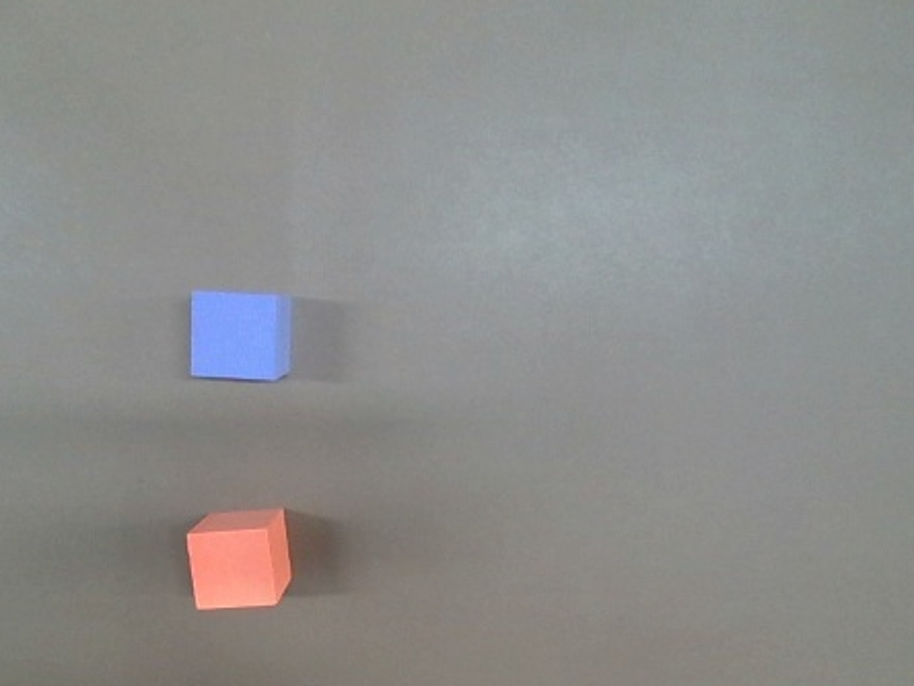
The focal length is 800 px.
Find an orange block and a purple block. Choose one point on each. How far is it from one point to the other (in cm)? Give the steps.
Orange block: pixel (239, 557), depth ≈ 59.2 cm
Purple block: pixel (243, 334), depth ≈ 55.5 cm
Offset across the image ≈ 16.0 cm
Depth offset = 59.2 − 55.5 = 3.7 cm
Straight-line distance = √(offset across the image² + depth offset²) = √(16.0² + 3.7²) = 16.4 cm
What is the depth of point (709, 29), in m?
0.560
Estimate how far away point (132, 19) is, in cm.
57.6
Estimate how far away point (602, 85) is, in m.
0.571
